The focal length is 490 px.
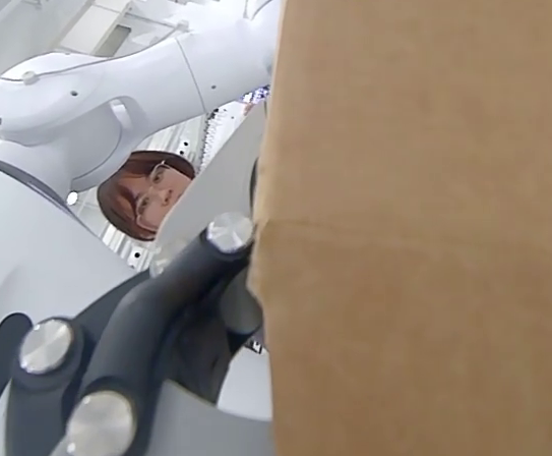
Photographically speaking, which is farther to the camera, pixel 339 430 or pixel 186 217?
pixel 186 217

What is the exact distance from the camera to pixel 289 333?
57 mm

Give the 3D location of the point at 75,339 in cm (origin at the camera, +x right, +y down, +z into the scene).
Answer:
(-3.0, 1.6, 8.0)

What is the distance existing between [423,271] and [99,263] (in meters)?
0.376

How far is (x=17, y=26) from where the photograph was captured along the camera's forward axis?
4650 mm

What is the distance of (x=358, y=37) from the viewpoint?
2.55 inches

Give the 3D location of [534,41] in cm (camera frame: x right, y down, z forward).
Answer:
(3.8, -2.7, 6.4)

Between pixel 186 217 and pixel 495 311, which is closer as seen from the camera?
pixel 495 311

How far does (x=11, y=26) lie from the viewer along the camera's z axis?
15.089ft

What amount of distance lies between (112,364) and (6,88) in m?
0.481

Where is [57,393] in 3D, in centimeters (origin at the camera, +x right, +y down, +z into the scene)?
(-3.0, 2.2, 7.5)

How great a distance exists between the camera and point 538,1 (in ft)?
0.220

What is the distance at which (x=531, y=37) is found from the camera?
64 mm

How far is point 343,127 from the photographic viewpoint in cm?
6.0

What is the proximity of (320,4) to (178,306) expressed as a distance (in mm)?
50

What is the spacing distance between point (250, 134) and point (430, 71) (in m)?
0.049

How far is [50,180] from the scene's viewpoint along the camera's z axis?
457 mm

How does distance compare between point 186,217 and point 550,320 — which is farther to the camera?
point 186,217

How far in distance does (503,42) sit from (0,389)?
0.355m

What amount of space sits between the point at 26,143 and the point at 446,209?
480 millimetres

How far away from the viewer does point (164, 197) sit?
100.9 centimetres
